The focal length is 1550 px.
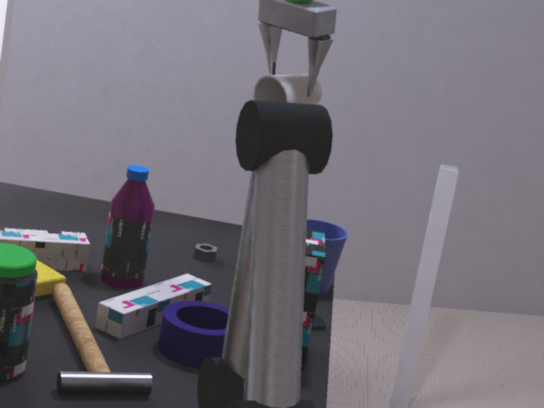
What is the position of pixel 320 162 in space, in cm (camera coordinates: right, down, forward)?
(5.0, -4.3, 160.6)

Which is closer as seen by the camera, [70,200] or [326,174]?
[70,200]

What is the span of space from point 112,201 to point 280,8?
438 millimetres

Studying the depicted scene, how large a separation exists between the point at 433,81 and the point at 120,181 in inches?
39.08

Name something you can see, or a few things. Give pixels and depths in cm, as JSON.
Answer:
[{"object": "box", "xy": [148, 305], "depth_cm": 203.8}, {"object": "bottle", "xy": [128, 232], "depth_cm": 215.0}]

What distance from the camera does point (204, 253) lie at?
2.33 meters

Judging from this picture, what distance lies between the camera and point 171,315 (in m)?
1.99

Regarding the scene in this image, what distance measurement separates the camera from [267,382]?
1504mm

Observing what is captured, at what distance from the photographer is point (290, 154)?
62.39 inches

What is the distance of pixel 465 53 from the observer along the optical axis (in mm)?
4698

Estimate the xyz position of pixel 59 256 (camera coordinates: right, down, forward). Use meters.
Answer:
(-0.301, 0.074, 2.191)

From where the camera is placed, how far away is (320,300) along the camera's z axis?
7.419 ft

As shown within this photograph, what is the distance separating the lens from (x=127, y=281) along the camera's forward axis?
2174mm

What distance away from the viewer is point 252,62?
457.6cm

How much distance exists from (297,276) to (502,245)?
3.47 meters

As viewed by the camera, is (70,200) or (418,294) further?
(418,294)

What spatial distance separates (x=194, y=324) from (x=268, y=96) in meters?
0.53

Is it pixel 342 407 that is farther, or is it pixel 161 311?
pixel 342 407
